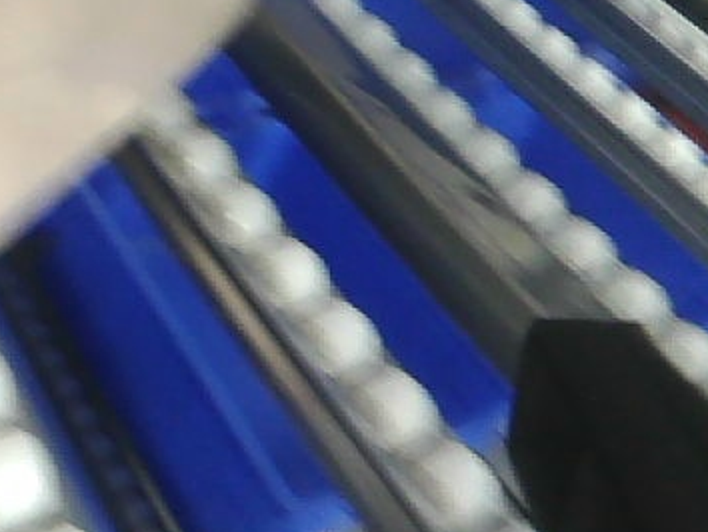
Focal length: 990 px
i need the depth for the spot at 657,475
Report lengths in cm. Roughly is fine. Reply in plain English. The z-distance from the camera to the spot at 657,475 is 10 cm.
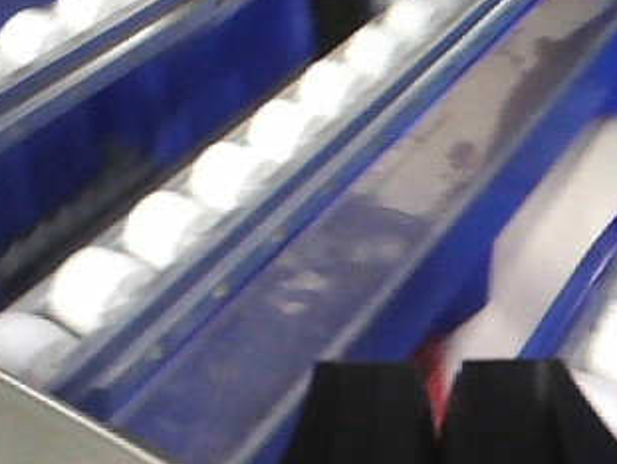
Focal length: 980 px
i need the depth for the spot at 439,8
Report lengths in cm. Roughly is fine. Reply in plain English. The z-distance from the camera to the spot at 439,8 is 49 cm.
